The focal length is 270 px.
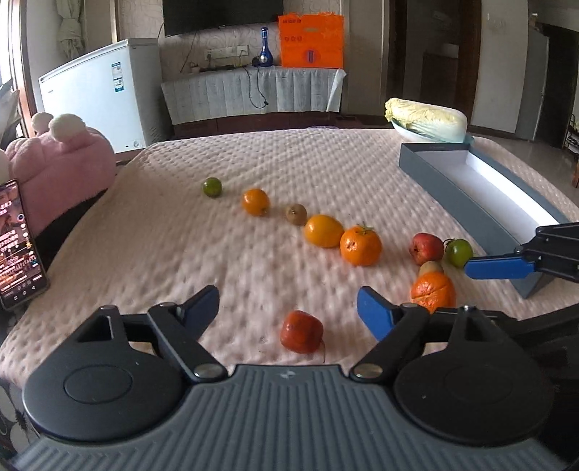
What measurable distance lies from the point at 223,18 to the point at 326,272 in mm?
2101

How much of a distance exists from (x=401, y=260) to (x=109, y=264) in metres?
0.313

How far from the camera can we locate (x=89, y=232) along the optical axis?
295mm

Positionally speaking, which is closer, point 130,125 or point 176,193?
point 176,193

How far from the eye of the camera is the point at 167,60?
1706mm

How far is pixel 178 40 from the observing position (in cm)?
161.9

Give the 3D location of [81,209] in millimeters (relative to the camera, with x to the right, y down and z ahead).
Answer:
(-300, -26, 303)

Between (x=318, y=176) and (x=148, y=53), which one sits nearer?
(x=318, y=176)

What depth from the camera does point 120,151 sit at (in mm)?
1519

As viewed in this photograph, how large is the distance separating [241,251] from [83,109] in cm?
184.6

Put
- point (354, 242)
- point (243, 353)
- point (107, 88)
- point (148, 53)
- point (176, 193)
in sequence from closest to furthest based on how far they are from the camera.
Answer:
point (243, 353), point (354, 242), point (176, 193), point (107, 88), point (148, 53)

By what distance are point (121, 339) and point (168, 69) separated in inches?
91.44

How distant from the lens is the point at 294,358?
17.8cm

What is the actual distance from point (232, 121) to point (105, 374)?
1.869m

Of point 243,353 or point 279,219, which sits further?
point 279,219

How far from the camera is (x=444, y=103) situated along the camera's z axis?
8.441 ft

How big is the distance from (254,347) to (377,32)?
2335mm

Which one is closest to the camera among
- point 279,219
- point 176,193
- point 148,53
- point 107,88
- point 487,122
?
point 279,219

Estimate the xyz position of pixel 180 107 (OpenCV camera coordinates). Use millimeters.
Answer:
(-751, -820, 1625)

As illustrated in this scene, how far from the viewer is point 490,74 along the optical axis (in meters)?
1.801

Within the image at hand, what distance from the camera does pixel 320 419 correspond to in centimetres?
4.2

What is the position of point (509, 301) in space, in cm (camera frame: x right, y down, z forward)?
(22.1, 7.5, 19.6)

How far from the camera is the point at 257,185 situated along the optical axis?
377mm
